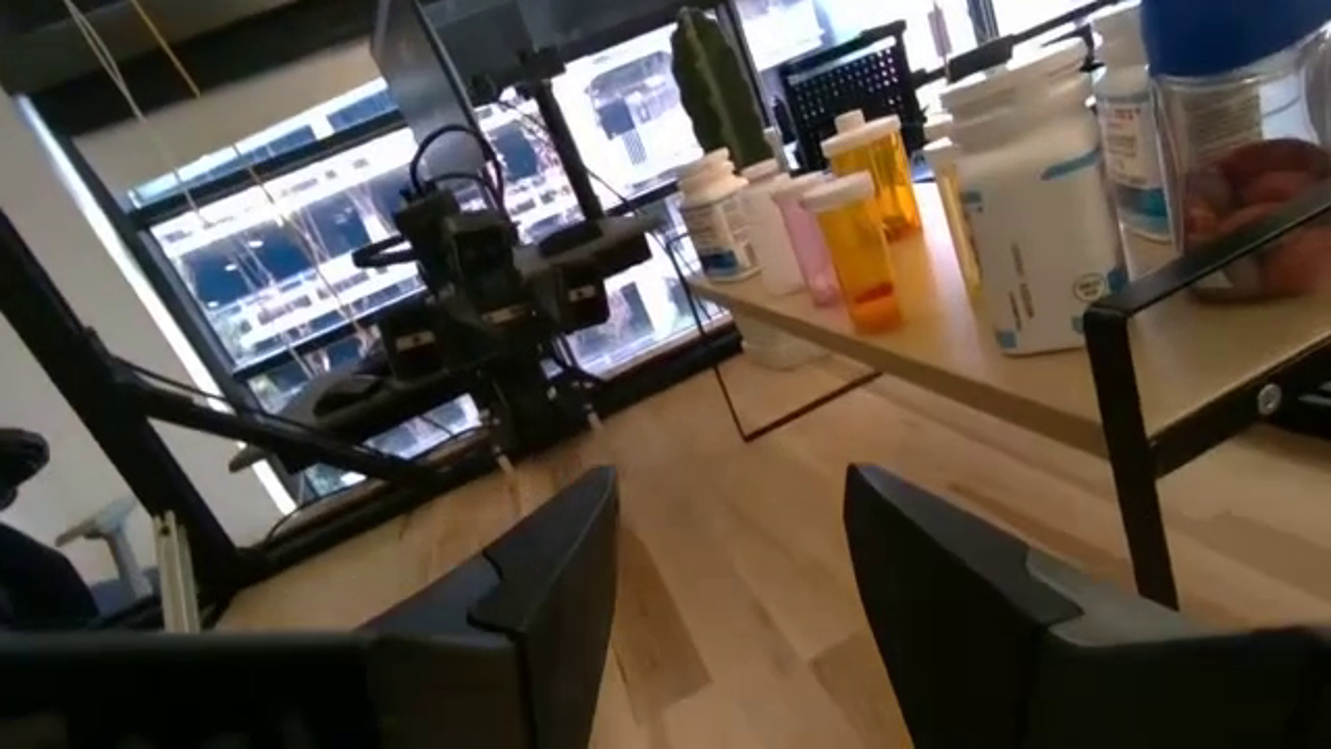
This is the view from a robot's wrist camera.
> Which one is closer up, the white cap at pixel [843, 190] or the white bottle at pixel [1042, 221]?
the white bottle
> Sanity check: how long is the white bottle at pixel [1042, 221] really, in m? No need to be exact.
0.08 m
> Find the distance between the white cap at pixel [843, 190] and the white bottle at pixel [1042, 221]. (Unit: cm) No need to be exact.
8 cm
